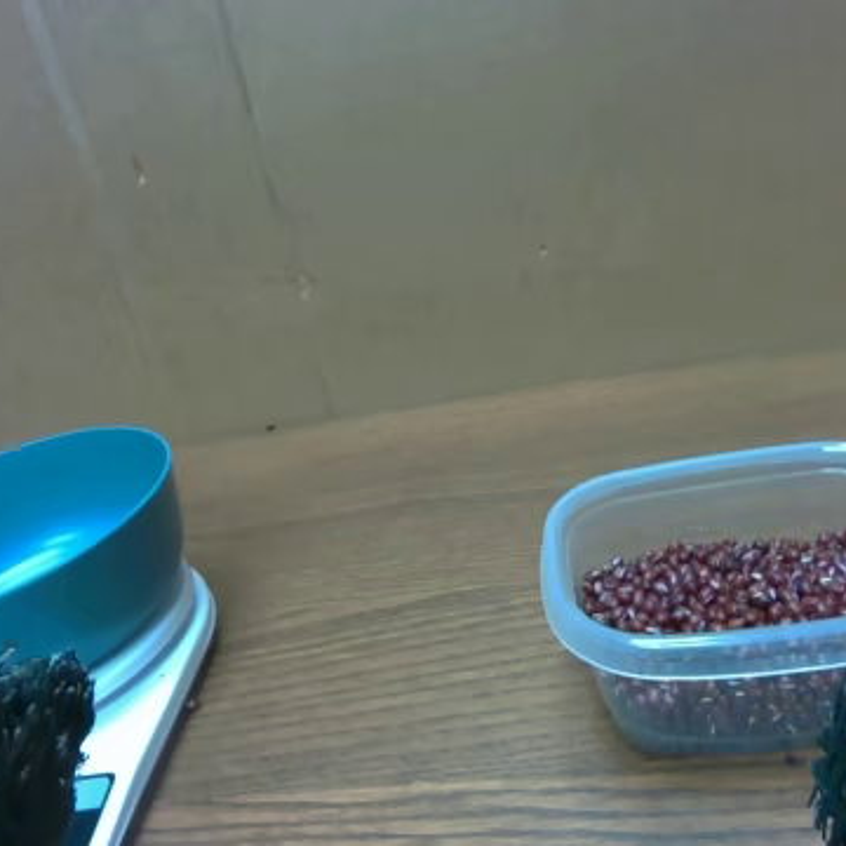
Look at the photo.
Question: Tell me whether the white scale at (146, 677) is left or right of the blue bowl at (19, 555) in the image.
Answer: Right

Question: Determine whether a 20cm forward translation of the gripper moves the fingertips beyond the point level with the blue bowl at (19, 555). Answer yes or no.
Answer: No

